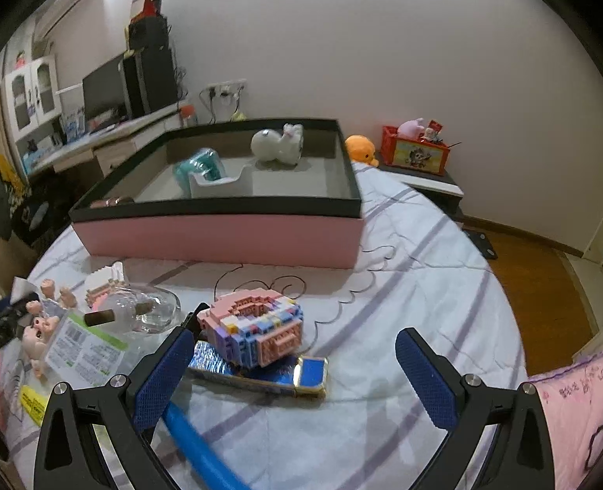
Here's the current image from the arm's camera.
closer to camera (pixel 317,326 vs pixel 258,110)	pixel 317,326
pixel 206,427 z distance from camera	9.3 centimetres
pixel 359,68 depth from viewpoint	94.7 centimetres
pixel 230,337 or pixel 295,246 nearer camera	pixel 230,337
pixel 259,393 distance to camera	11.0 centimetres
